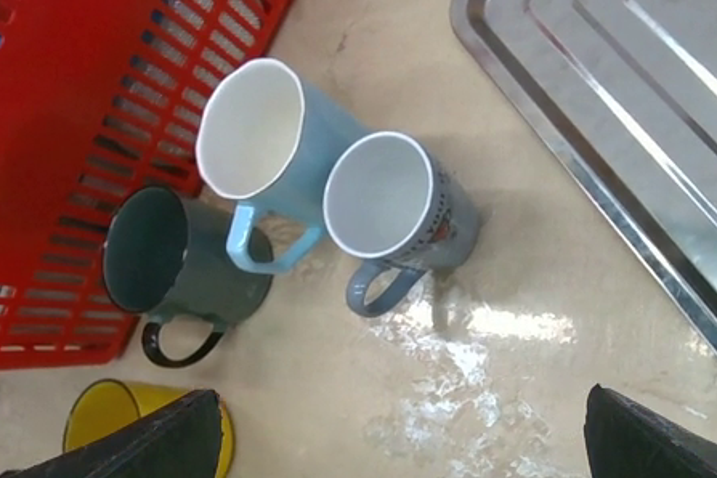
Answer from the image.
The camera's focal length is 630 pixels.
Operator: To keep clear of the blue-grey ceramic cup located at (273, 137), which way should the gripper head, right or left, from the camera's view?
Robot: right
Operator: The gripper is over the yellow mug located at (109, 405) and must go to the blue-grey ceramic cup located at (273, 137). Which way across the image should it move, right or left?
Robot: right
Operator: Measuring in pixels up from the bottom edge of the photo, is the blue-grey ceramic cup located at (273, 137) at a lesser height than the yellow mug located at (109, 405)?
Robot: no
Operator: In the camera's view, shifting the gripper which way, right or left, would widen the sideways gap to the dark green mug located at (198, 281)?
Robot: right
